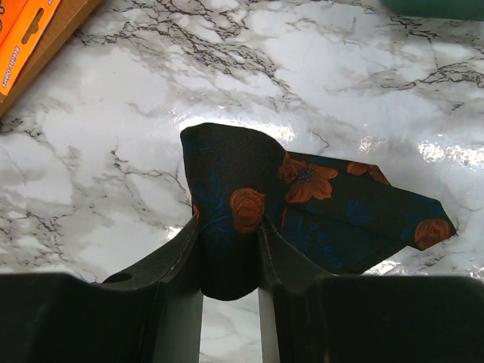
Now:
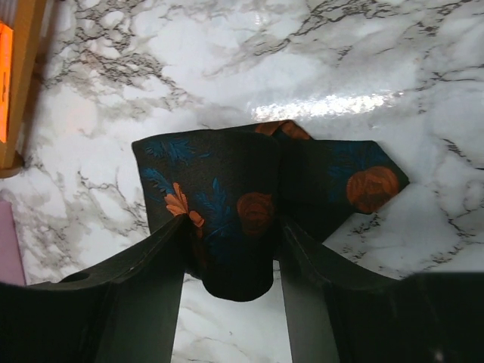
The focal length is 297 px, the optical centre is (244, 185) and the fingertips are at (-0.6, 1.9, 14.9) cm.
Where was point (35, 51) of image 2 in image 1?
[98, 2]
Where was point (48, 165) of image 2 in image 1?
[52, 135]
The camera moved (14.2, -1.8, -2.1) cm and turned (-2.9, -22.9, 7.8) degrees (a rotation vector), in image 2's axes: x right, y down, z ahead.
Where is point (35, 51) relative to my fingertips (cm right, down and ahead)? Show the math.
Match in image 1: (98, 2)
Lens distortion: small
Without the rotation = (98, 2) rotated by (2.9, 22.9, -7.8) degrees = (203, 16)
Parallax in x = 203 - 35 = 168 px
Pixels from centre = 203 - 244 = -41 px
Depth = (focal length * move right - pixels from centre * move ahead) / parallax = (297 * 14.2 - (-41) * (-2.1)) / 168 = (4217.4 - 86.1) / 168 = 4131.3 / 168 = 24.6 cm
Right of the camera ≈ -17.5 cm
Down from the camera ≈ -11.2 cm
From the fingertips = (right, down, depth) - fingertips = (-17.5, -11.2, 24.6) - (-0.6, 1.9, 14.9) = (-16.9, -13.1, 9.7) cm
If I closed now, would that point be between the fingertips? no
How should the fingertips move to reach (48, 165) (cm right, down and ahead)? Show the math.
Match in image 1: (52, 135)
Lens distortion: small
Without the rotation = (52, 135) rotated by (2.9, 22.9, -7.8) degrees = (186, 143)
Parallax in x = 186 - 48 = 138 px
Pixels from centre = 186 - 244 = -58 px
Depth = (focal length * move right - pixels from centre * move ahead) / parallax = (297 * 14.2 - (-58) * (-2.1)) / 138 = (4217.4 - 121.8) / 138 = 4095.6 / 138 = 29.7 cm
Right of the camera ≈ -19.9 cm
Down from the camera ≈ -2.0 cm
From the fingertips = (right, down, depth) - fingertips = (-19.9, -2.0, 29.7) - (-0.6, 1.9, 14.9) = (-19.3, -3.9, 14.8) cm
If I closed now, would that point be between the fingertips? no
